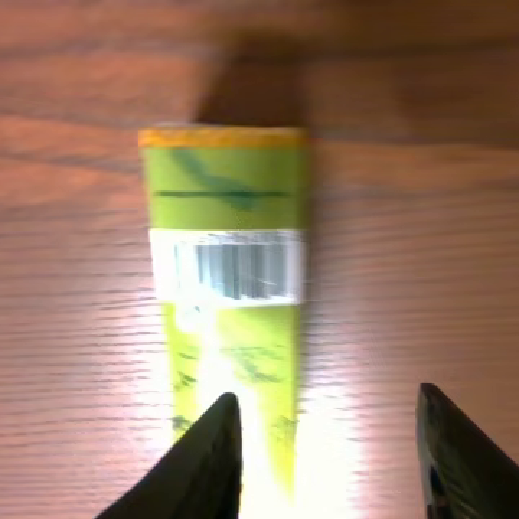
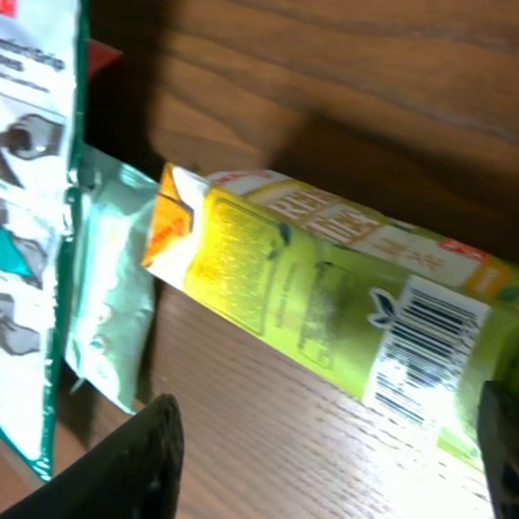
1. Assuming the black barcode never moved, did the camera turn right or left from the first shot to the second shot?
Left.
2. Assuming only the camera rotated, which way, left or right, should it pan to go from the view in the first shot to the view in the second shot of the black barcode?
Left.
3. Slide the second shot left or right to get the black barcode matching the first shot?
Left.
